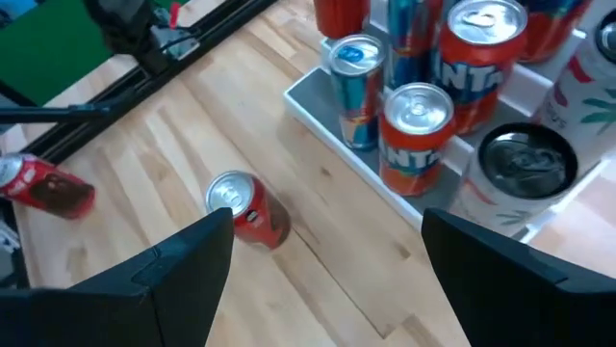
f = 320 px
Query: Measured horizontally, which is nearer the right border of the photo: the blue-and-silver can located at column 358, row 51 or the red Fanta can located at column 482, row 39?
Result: The red Fanta can
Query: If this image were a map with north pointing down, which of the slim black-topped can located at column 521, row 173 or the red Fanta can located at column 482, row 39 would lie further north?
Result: The slim black-topped can
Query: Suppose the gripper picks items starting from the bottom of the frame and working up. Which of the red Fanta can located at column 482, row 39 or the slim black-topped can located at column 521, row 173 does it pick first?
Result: The slim black-topped can
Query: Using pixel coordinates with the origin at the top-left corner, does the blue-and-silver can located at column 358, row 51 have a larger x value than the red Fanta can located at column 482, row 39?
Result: No
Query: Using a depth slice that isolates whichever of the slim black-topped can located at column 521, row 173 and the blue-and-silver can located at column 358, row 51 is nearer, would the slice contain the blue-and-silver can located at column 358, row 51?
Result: No
